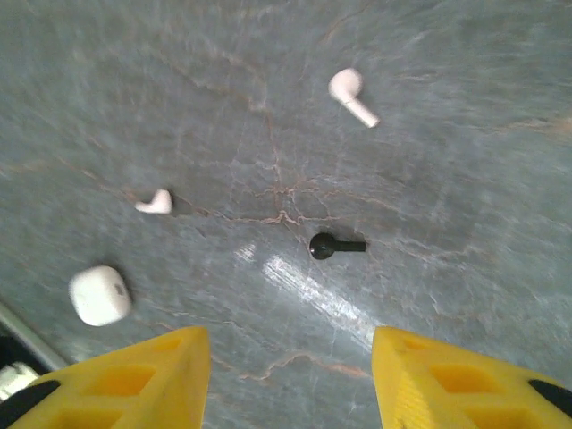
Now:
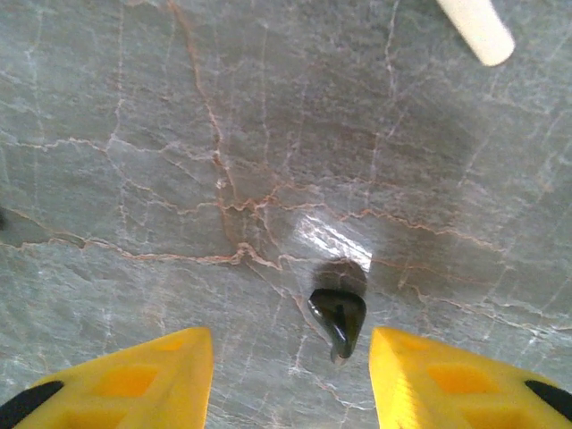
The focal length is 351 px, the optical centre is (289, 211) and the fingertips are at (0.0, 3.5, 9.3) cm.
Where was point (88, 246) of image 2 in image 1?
[209, 215]
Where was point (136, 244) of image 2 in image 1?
[232, 213]
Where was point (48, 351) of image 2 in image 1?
[168, 290]
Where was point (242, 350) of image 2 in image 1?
[277, 281]
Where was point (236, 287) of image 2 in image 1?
[277, 237]
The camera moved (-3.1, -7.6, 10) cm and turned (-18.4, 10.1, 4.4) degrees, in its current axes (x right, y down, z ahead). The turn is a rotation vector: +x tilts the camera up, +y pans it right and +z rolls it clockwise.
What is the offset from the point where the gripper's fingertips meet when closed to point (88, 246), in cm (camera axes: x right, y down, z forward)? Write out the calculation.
In image 1: (209, 215)
Lens distortion: small
Corrected for the turn = (209, 215) rotated by (18.4, -10.1, -4.4) degrees = (130, 105)
Parallax in y = 105 - 246 = -141 px
Pixels from centre = 105 - 211 = -106 px
Depth = (focal length · move down - pixels from centre · move ahead) / parallax = (351 · (-7.6) - (-106) · 10) / (-141) = (-2667.6 - (-1060)) / (-141) = -1607.6 / (-141) = 11.4 cm
Right of the camera = (x - centre x) · depth / focal length = (88 - 289) · 11.4 / 351 = -6.5 cm
Down from the camera = (y - centre y) · depth / focal length = (246 - 211) · 11.4 / 351 = 1.1 cm
Offset = (right, down, depth) - fingertips = (-6.5, 1.1, 11.4) - (0.0, 3.5, 9.3) = (-6.5, -2.4, 2.1) cm
Between the fingers? no
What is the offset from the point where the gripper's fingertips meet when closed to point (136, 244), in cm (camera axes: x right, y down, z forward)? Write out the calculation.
In image 1: (232, 213)
Lens distortion: small
Corrected for the turn = (232, 213) rotated by (18.4, -10.1, -4.4) degrees = (156, 101)
Parallax in y = 101 - 244 = -143 px
Pixels from centre = 101 - 211 = -110 px
Depth = (focal length · move down - pixels from centre · move ahead) / parallax = (351 · (-7.6) - (-110) · 10) / (-143) = (-2667.6 - (-1100)) / (-143) = -1567.6 / (-143) = 11.0 cm
Right of the camera = (x - centre x) · depth / focal length = (136 - 289) · 11.0 / 351 = -4.8 cm
Down from the camera = (y - centre y) · depth / focal length = (244 - 211) · 11.0 / 351 = 1.0 cm
Offset = (right, down, depth) - fingertips = (-4.8, 1.0, 11.0) - (0.0, 3.5, 9.3) = (-4.8, -2.5, 1.7) cm
Between the fingers? no
